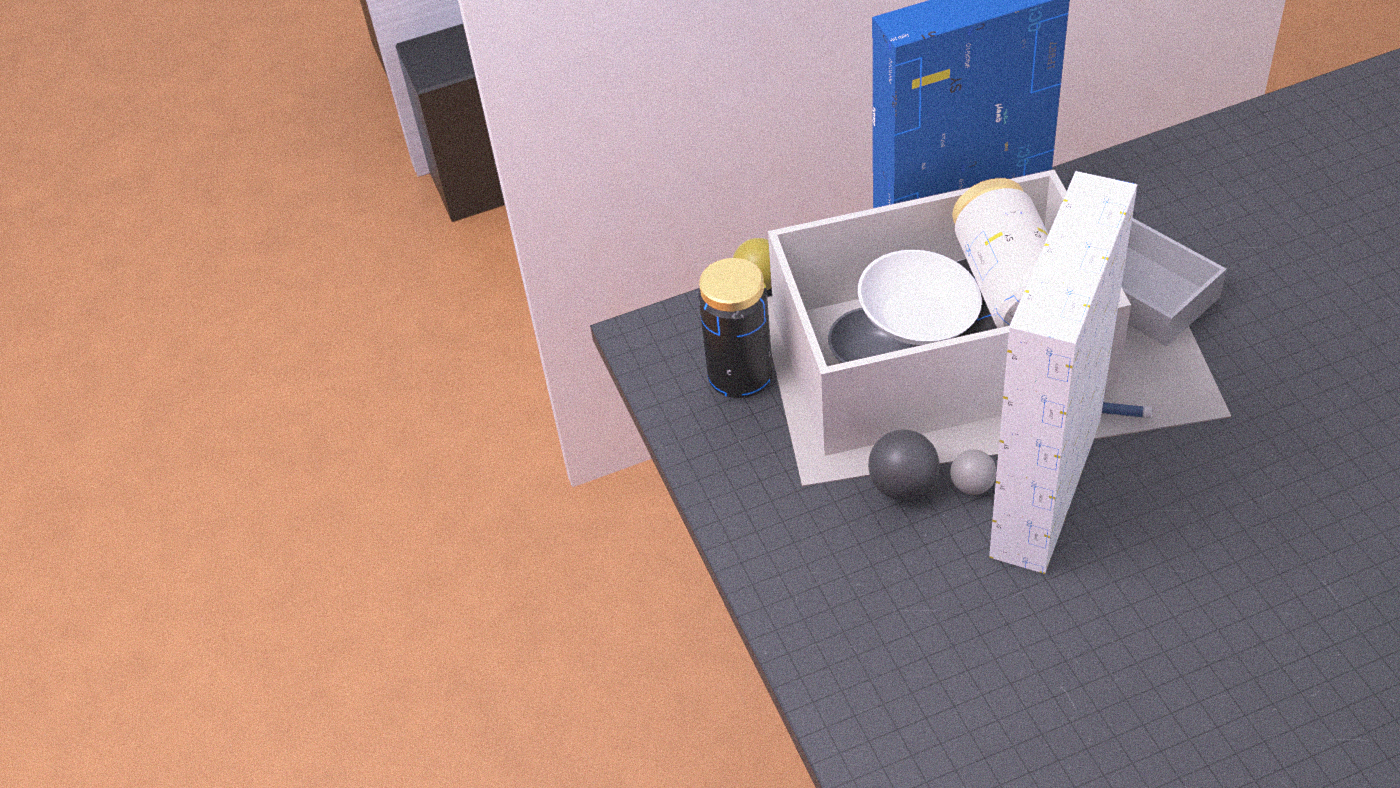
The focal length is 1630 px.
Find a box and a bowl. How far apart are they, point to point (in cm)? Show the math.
Box: at (964, 94), depth ≈ 160.8 cm
Bowl: at (919, 296), depth ≈ 163.1 cm
Offset across the image ≈ 20.2 cm
Depth offset = 163.1 − 160.8 = 2.3 cm
Distance = √(offset across the image² + depth offset²) = √(20.2² + 2.3²) = 20.3 cm
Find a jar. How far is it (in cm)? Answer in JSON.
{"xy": [1000, 242], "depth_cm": 155.3}
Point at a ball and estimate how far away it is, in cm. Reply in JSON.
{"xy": [973, 472], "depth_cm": 152.0}
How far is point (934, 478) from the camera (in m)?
1.520
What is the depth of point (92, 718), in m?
2.214
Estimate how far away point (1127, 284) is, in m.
1.707
